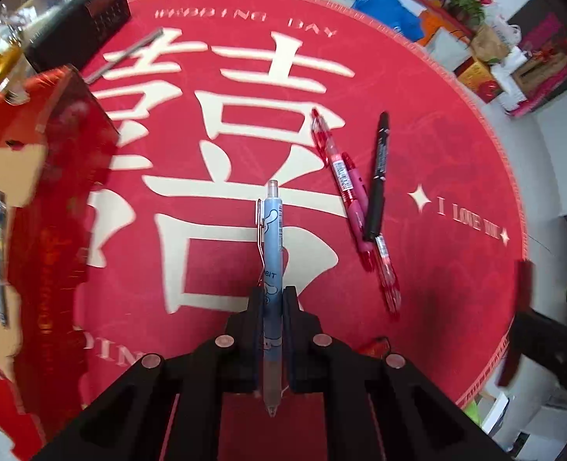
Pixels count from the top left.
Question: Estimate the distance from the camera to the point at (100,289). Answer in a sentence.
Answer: In this image, the depth of the point at (100,289) is roughly 14.0 cm.

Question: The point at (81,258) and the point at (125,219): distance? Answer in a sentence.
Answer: Measured point to point, the point at (81,258) and the point at (125,219) are 4.9 cm apart.

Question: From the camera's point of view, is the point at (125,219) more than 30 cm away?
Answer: No.

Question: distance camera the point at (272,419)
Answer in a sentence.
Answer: The camera depth at the point at (272,419) is 14.9 cm.

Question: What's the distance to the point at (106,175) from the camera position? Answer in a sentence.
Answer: Along the camera's viewing axis, the point at (106,175) is 15.2 cm out.

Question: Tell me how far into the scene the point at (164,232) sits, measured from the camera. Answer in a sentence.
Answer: Along the camera's viewing axis, the point at (164,232) is 15.8 cm out.

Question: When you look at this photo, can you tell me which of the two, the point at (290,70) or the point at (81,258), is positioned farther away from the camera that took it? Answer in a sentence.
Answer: Of the point at (290,70) and the point at (81,258), the one with the larger depth is the point at (290,70).

